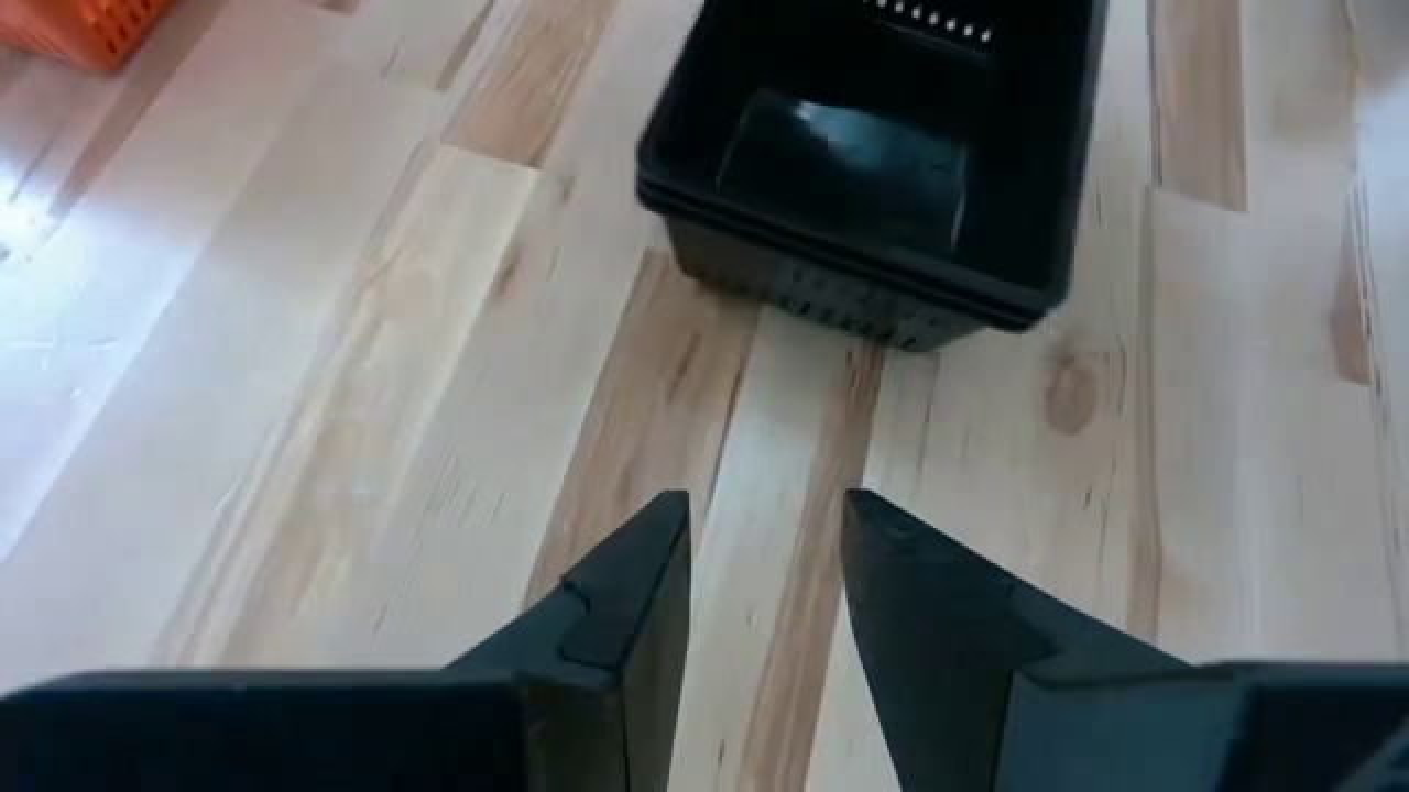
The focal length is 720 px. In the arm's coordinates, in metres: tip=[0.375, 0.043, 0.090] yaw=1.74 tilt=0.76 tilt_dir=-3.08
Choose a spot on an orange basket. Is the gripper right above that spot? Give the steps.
Orange basket: at (60, 36)
Going straight down, the gripper lands at: (711, 610)
Gap right in the picture ≈ -0.216 m
Gap up in the picture ≈ 0.174 m
Picture right, in the arm's axes = (cos(yaw), sin(yaw)) = (cos(1.74), sin(1.74)) = (-0.168, 0.986)
Picture up, in the arm's axes = (-sin(yaw), cos(yaw)) = (-0.986, -0.168)
Move = gap right × picture right + gap up × picture up = -0.216 × (-0.168, 0.986) + 0.174 × (-0.986, -0.168) = (-0.135, -0.242) m
New position = tip + move = (0.375, 0.043) + (-0.135, -0.242) = (0.240, -0.199) m
Length of the move = √((-0.135)² + (-0.242)²) = 0.277 m
Lined up (within 0.02 m)? 0.277 ≥ 0.02, so no
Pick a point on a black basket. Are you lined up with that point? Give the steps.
Black basket: at (868, 133)
Going straight down, the gripper lands at: (711, 610)
Gap right in the picture ≈ 0.060 m
Gap up in the picture ≈ 0.177 m
Picture right, in the arm's axes = (cos(yaw), sin(yaw)) = (cos(1.74), sin(1.74)) = (-0.168, 0.986)
Picture up, in the arm's axes = (-sin(yaw), cos(yaw)) = (-0.986, -0.168)
Move = gap right × picture right + gap up × picture up = 0.060 × (-0.168, 0.986) + 0.177 × (-0.986, -0.168) = (-0.185, 0.029) m
New position = tip + move = (0.375, 0.043) + (-0.185, 0.029) = (0.190, 0.072) m
Length of the move = √((-0.185)² + 0.029²) = 0.187 m
Lined up (within 0.02 m)? 0.187 ≥ 0.02, so no
